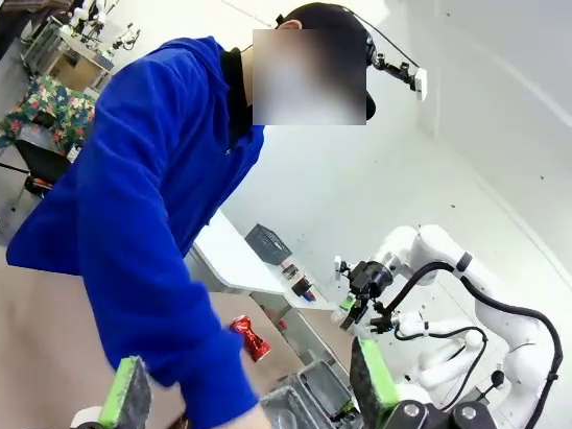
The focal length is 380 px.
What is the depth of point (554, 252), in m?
2.525
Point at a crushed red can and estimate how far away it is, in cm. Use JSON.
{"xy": [257, 347], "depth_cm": 94.6}
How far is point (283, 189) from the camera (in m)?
3.344
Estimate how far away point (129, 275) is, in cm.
37.5
